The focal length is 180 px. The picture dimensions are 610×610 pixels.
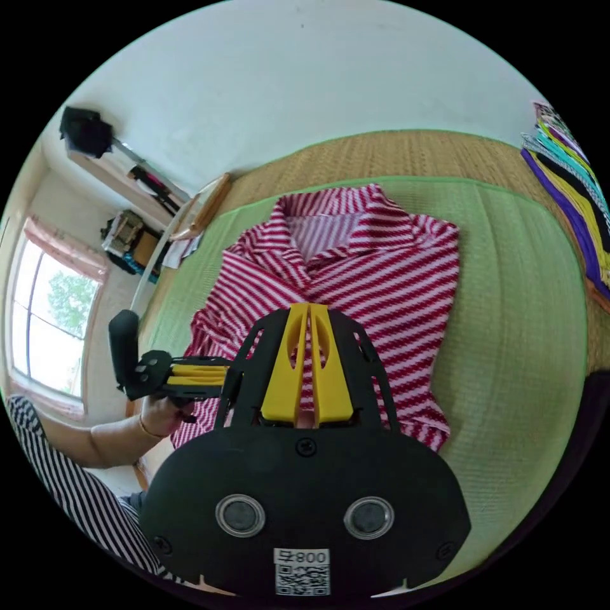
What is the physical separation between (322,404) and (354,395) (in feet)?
0.044

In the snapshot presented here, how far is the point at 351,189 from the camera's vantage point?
342 millimetres

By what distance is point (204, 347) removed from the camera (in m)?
0.401

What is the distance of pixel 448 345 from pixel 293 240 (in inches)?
13.55

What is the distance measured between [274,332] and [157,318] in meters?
0.945

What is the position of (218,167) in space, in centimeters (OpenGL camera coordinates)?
(-48.6, 78.2, -72.9)

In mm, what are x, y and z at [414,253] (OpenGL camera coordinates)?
(156, 79, -221)

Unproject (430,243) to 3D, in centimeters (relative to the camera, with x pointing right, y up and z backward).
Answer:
(18.4, 9.7, -21.5)

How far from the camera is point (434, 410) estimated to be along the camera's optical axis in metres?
0.150

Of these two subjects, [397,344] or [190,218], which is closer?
[397,344]

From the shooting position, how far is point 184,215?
893mm

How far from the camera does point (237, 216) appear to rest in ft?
1.885

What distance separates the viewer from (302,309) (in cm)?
11.0

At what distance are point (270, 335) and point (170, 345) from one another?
67.0cm

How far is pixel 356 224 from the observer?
312mm

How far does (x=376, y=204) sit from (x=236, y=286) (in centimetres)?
34.8

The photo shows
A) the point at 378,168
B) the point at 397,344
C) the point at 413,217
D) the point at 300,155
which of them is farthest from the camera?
the point at 300,155

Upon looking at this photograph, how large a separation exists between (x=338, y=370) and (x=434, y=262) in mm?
238

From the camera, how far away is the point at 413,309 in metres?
0.212

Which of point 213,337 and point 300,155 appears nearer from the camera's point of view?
point 213,337

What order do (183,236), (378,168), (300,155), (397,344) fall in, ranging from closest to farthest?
1. (397,344)
2. (378,168)
3. (300,155)
4. (183,236)

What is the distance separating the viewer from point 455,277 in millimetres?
194
